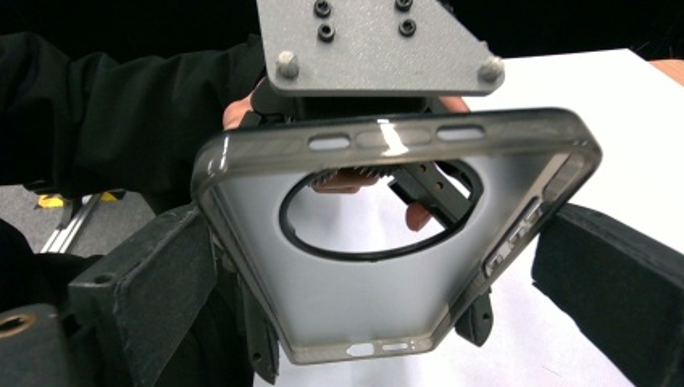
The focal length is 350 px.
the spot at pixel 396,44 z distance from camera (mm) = 80
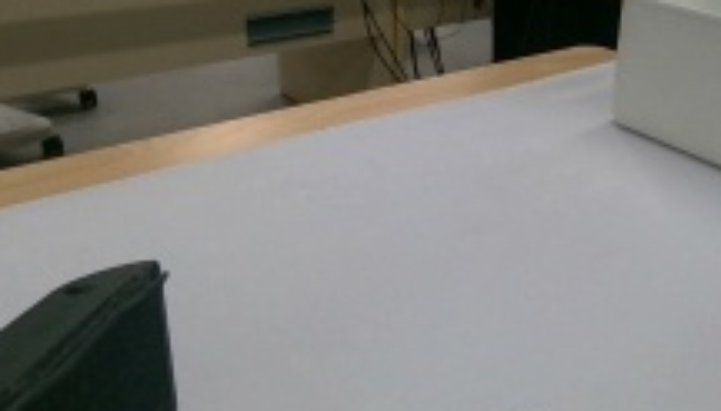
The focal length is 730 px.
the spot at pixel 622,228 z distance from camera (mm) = 388
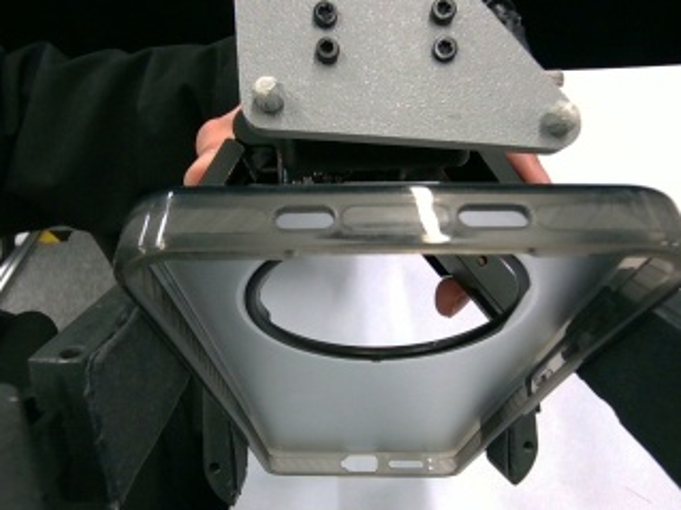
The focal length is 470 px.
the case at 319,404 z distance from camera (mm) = 112
